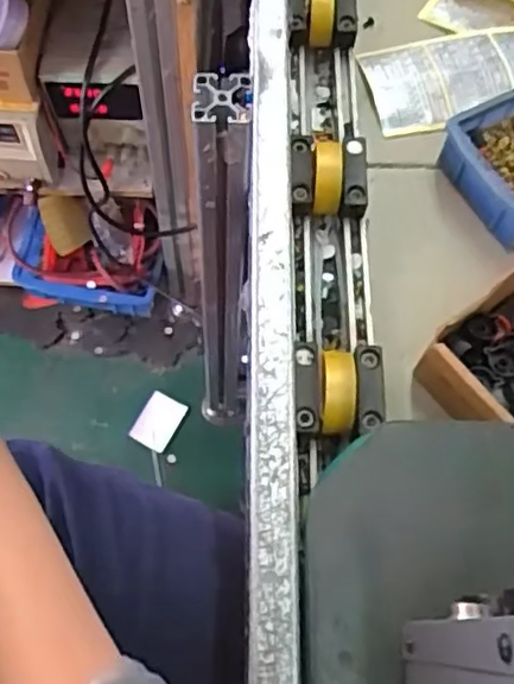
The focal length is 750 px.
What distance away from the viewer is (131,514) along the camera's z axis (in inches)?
20.34

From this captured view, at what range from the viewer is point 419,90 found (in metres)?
0.558

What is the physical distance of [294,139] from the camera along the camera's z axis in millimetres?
483

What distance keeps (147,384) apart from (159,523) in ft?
2.265

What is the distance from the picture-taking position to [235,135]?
1.598 feet

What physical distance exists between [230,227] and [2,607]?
0.375 metres

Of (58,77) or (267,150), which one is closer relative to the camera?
(267,150)

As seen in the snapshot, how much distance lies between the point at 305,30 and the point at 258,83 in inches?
3.78

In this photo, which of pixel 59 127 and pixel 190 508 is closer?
pixel 190 508

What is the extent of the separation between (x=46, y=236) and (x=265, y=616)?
0.801 meters

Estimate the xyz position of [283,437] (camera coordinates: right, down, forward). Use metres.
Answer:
(0.012, 0.047, 0.387)

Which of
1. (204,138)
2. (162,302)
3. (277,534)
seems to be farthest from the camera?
(162,302)

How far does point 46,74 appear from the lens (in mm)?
705

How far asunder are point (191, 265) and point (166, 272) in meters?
0.055

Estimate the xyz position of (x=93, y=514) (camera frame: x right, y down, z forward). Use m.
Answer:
(-0.110, 0.114, 0.511)

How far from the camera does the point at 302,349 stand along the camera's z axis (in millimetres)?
432

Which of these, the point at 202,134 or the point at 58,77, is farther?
the point at 58,77

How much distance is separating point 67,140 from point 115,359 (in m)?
0.465

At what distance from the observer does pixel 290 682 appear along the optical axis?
0.350 meters

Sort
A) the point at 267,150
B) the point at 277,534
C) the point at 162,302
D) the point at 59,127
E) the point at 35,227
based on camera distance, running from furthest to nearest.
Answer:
the point at 162,302, the point at 35,227, the point at 59,127, the point at 267,150, the point at 277,534

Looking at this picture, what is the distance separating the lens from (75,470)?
0.528 m

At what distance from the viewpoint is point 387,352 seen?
49.9 cm

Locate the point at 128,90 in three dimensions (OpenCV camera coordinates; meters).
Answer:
(-0.131, -0.255, 0.730)
